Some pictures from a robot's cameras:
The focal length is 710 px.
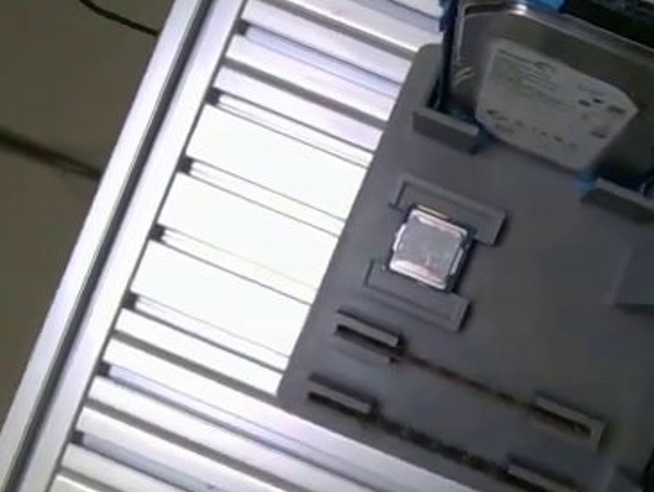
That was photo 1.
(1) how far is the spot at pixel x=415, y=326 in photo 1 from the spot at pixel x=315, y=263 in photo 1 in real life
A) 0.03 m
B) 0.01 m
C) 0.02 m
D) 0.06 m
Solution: D)
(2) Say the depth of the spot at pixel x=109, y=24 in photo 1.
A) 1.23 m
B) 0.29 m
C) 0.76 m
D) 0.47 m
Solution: A)
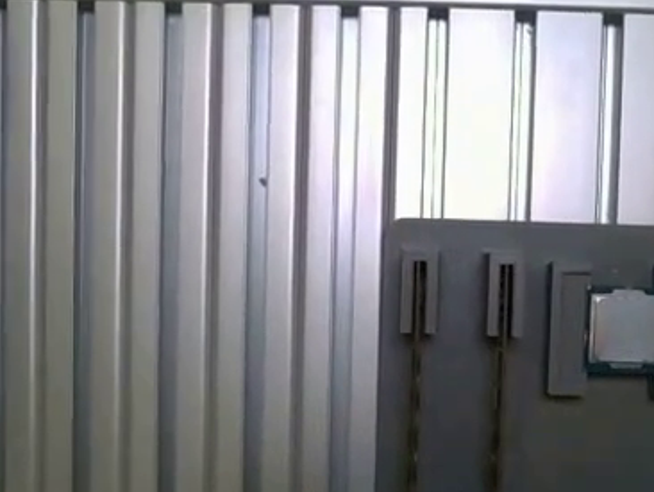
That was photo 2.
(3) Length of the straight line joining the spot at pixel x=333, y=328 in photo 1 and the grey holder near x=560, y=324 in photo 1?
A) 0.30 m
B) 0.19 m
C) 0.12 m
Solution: C)
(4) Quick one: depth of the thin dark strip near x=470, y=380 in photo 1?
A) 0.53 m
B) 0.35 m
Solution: B)
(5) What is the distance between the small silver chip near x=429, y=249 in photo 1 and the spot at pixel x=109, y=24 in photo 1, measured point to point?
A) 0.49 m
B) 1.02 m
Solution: B)
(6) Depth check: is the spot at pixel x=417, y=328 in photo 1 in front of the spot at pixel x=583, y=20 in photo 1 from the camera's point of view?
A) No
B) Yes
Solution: A)
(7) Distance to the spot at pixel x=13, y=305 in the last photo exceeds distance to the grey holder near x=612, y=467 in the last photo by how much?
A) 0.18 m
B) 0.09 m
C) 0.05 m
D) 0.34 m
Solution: C)
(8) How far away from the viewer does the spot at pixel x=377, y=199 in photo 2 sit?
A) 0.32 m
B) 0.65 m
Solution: A)
